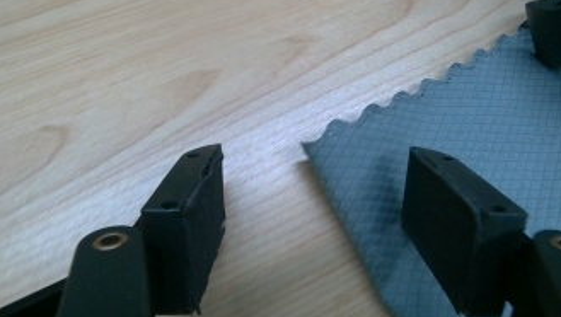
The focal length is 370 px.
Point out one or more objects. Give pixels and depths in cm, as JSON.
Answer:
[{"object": "cloth", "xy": [514, 135], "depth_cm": 10.9}]

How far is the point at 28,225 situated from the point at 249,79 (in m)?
0.080

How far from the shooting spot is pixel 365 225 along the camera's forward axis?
0.097 metres

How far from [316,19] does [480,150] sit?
0.243ft

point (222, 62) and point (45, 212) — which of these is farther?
point (222, 62)

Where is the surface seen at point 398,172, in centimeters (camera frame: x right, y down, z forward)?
(3.2, 0.4, 10.0)

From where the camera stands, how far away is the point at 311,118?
0.402 feet

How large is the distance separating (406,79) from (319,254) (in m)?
0.069

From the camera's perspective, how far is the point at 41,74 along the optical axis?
12.2 centimetres

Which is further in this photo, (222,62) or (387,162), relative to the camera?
(222,62)

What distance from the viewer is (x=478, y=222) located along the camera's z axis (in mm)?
65

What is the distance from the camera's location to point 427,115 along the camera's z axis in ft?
0.359

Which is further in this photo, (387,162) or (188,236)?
(387,162)

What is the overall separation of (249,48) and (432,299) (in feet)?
0.318

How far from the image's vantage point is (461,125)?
0.109 m

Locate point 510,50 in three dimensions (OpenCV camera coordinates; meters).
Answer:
(0.080, -0.038, 0.128)

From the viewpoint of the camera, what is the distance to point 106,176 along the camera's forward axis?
4.36 inches

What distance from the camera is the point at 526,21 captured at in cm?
14.3
